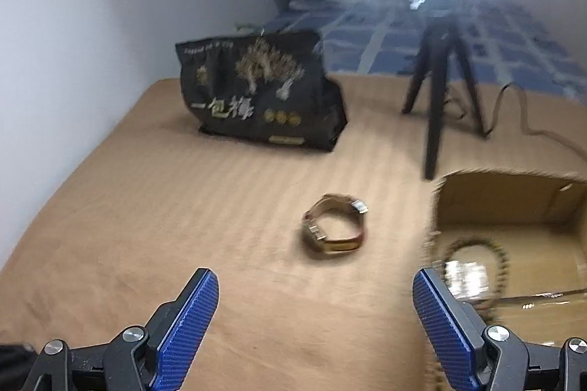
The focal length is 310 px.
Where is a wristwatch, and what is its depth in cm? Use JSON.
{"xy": [347, 204], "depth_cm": 28.7}
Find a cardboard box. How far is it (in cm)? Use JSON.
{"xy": [557, 231], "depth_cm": 22.4}
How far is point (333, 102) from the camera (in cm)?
34.8
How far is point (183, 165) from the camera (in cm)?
39.4
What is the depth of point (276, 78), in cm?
33.6
